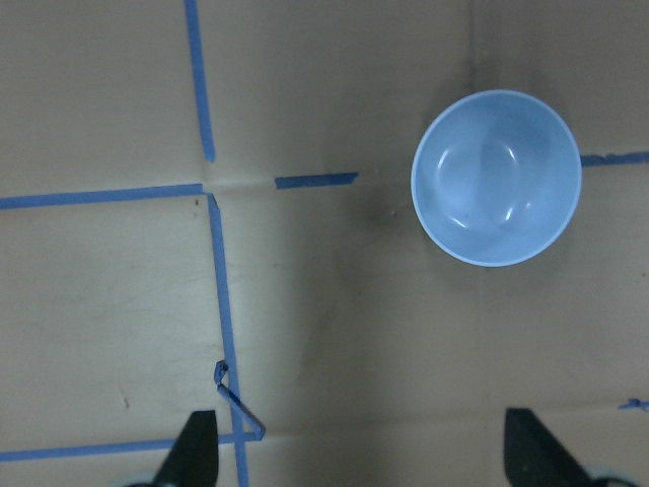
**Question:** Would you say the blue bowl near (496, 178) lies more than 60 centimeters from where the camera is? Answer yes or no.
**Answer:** no

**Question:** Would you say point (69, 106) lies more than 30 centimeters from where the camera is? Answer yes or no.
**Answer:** yes

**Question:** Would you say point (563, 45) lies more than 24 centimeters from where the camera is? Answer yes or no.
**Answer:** yes

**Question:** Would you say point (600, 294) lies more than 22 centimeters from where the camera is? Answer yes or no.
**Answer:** yes

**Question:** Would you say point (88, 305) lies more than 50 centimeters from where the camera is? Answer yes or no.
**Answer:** no

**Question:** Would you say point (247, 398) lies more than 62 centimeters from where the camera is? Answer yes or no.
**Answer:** no

